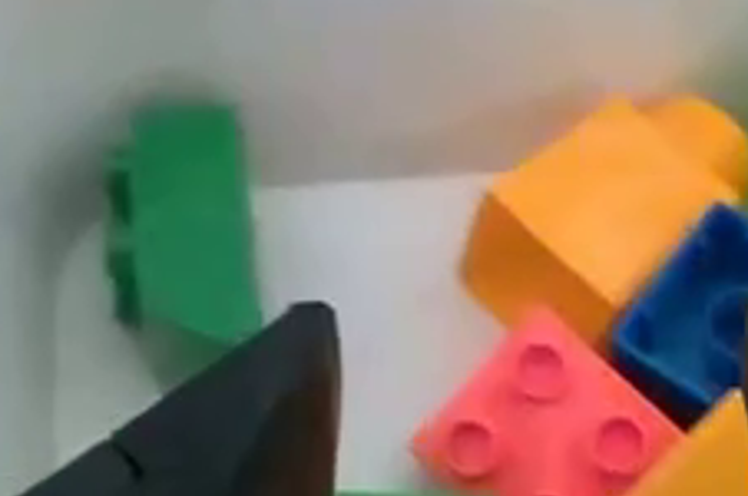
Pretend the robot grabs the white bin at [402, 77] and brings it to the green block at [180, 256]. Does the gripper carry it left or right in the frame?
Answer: left
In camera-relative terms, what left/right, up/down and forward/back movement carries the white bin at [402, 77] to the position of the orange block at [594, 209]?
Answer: 3.4 cm to the right, 2.4 cm down, 1.5 cm back
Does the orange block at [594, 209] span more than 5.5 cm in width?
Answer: no
